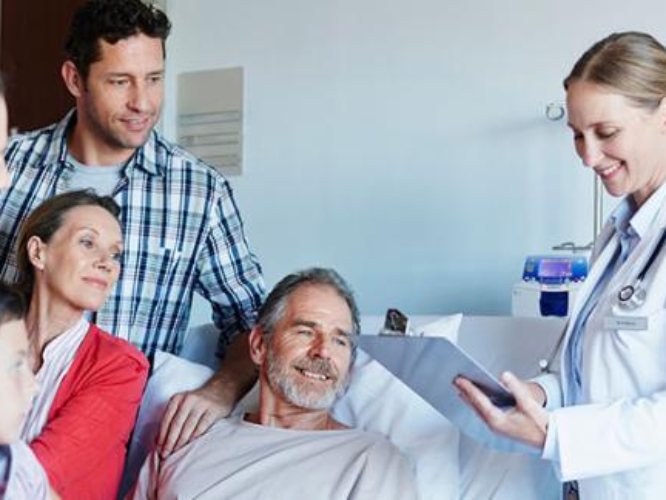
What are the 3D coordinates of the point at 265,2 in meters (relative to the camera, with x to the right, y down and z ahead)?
(-0.23, -0.84, 3.98)

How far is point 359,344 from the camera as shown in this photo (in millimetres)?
2259

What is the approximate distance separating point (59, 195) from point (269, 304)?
0.49 m

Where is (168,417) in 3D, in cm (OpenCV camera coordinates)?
(-33, 33, 233)

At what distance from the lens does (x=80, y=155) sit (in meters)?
2.62

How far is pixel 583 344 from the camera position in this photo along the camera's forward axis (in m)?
2.02

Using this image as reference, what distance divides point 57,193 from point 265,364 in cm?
60

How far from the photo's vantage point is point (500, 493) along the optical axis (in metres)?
2.36

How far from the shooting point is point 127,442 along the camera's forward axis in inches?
89.2

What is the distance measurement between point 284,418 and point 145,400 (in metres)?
0.34

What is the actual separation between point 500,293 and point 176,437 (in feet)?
4.94

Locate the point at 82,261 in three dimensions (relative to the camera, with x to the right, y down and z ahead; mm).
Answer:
(-484, 22, 2245)

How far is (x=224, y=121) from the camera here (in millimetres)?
4000

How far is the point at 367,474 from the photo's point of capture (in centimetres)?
216

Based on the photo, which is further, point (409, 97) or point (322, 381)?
point (409, 97)

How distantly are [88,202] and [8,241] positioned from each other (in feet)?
0.96

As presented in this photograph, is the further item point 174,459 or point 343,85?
point 343,85

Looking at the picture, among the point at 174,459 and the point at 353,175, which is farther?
the point at 353,175

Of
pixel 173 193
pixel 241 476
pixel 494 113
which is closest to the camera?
pixel 241 476

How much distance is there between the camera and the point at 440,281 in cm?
364

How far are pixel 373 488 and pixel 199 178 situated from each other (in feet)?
2.87

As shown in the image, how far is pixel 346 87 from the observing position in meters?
3.81

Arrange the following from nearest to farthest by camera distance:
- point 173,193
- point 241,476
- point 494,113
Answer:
point 241,476 → point 173,193 → point 494,113
